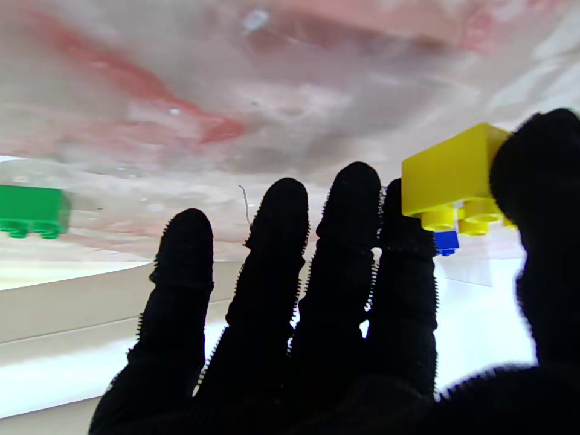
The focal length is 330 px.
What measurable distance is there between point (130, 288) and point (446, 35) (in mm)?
417

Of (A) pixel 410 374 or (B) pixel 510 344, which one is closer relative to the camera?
(A) pixel 410 374

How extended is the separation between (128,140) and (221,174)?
51 millimetres

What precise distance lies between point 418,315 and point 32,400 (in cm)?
41.3

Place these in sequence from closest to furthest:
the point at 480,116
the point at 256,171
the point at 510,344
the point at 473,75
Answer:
the point at 473,75, the point at 480,116, the point at 256,171, the point at 510,344

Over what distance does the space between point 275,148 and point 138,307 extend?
0.330 meters

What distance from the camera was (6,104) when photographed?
0.395ft

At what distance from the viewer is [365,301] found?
0.109 meters

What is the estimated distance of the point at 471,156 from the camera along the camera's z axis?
0.089 metres

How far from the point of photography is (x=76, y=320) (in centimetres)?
37.6

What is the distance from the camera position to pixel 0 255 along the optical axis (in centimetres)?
35.1

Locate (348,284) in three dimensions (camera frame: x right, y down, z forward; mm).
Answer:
(19, 22, 107)

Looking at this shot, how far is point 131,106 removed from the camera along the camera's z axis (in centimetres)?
12.2

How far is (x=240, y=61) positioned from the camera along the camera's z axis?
102 millimetres

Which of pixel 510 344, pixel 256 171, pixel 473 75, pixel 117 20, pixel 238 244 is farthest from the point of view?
pixel 510 344

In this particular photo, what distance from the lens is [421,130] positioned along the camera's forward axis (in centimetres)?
14.4

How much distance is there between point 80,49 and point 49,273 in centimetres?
37.8

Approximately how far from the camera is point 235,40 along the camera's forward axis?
0.310 feet

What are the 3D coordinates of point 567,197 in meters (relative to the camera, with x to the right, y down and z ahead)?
(0.052, -0.004, 0.058)

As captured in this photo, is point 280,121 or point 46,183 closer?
point 280,121

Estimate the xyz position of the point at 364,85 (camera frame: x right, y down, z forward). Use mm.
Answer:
(26, -46, 114)

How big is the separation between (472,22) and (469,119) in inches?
2.19

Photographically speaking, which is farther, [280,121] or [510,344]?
[510,344]
